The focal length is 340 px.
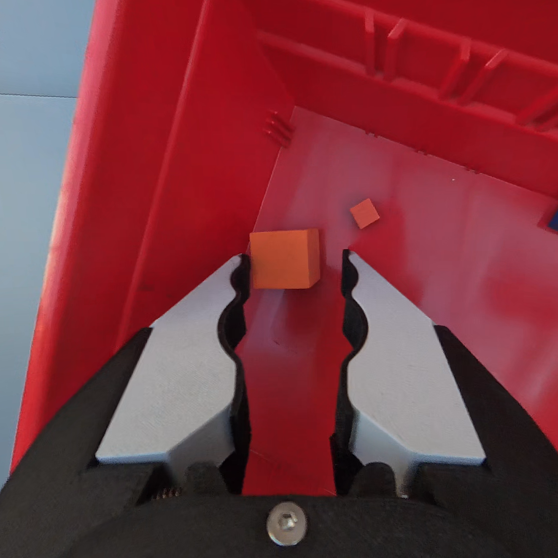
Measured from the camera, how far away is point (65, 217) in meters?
0.081

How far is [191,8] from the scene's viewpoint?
85 millimetres

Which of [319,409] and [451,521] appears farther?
[319,409]

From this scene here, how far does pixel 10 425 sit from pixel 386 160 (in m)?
0.303

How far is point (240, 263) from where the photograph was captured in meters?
0.124

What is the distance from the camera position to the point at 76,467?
63 millimetres

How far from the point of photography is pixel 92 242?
88 millimetres

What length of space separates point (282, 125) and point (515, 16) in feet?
0.310

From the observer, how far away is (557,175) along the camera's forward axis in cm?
11.5

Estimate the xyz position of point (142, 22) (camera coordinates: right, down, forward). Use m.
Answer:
(-0.028, -0.054, 0.075)

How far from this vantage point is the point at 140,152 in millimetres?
90

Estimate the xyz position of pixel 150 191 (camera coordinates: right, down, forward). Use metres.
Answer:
(-0.035, -0.024, 0.099)

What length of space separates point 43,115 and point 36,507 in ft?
0.693

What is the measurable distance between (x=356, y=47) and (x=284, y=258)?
0.255ft

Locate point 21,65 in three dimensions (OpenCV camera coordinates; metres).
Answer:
(-0.225, -0.188, 0.319)

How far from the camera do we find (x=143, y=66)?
3.16 inches

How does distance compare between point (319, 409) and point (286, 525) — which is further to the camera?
point (319, 409)

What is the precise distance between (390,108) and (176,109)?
0.241ft

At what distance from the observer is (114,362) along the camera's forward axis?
8.5 cm
